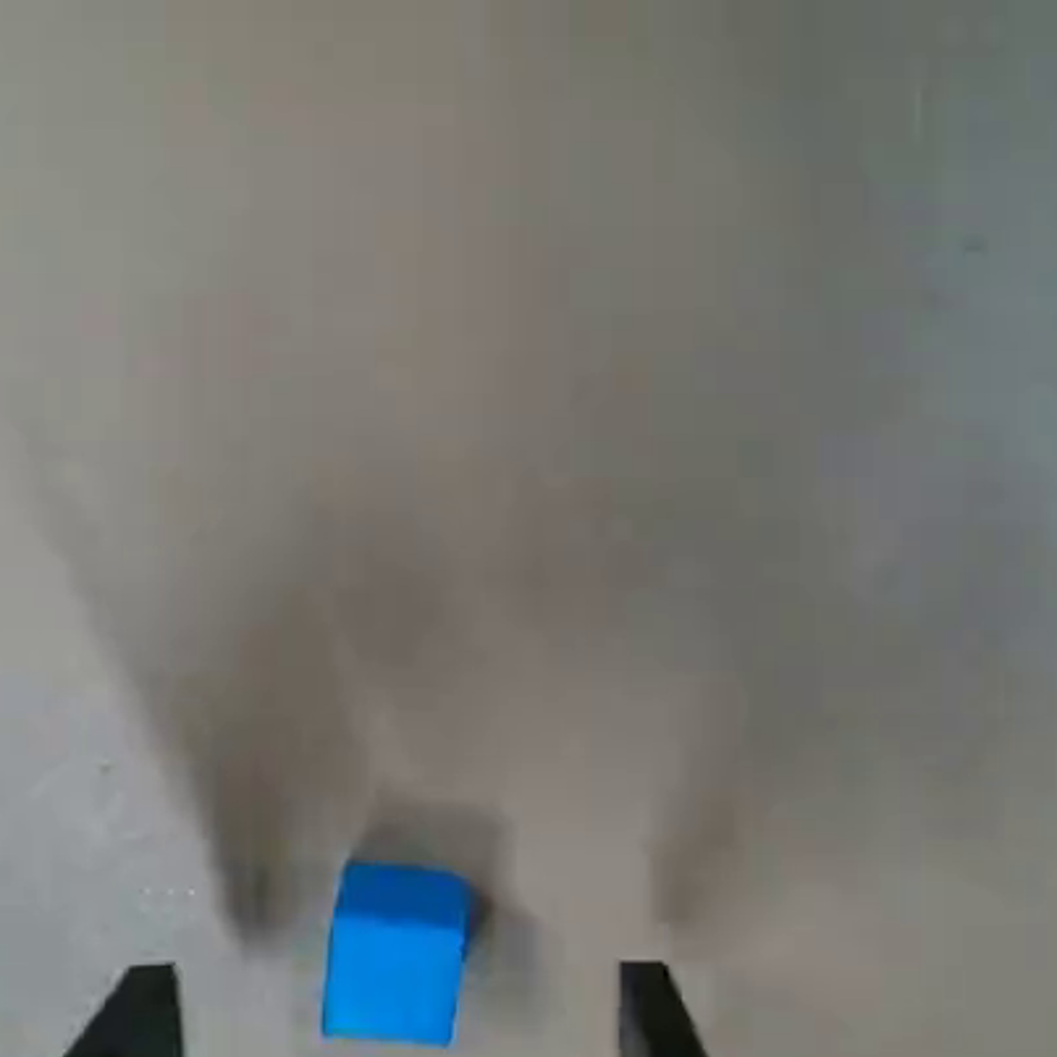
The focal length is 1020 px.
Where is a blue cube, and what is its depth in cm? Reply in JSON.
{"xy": [402, 916], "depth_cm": 15.3}
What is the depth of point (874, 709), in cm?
16.0
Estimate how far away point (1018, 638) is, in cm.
15.7
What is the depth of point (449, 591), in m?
0.16
